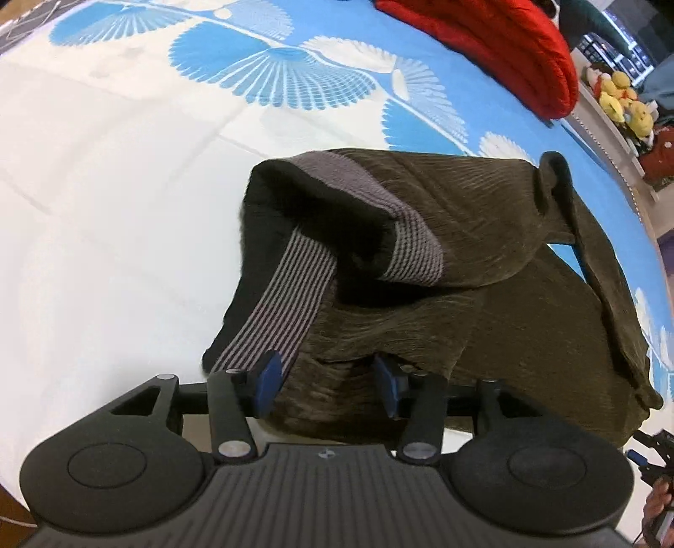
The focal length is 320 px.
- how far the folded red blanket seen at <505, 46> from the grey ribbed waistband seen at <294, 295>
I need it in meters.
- 0.78 metres
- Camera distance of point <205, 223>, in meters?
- 0.22 metres
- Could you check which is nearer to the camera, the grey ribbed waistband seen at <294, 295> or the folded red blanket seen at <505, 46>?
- The grey ribbed waistband
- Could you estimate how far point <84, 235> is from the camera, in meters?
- 0.18 metres
